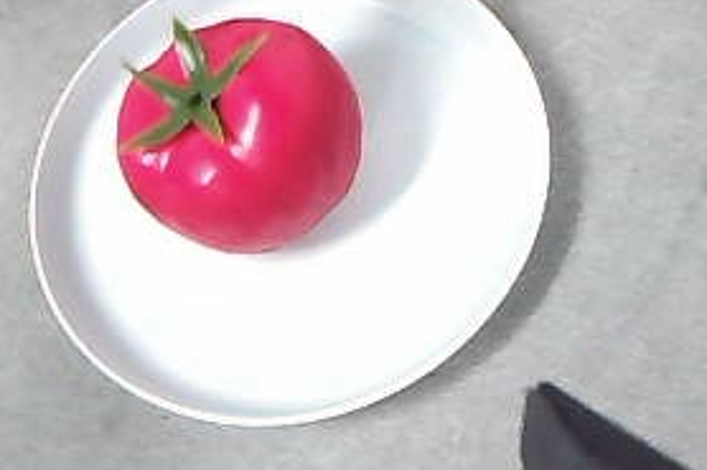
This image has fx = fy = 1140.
- camera-to-white plate distance: 0.382 m.
- width of the tomato: 0.078 m.
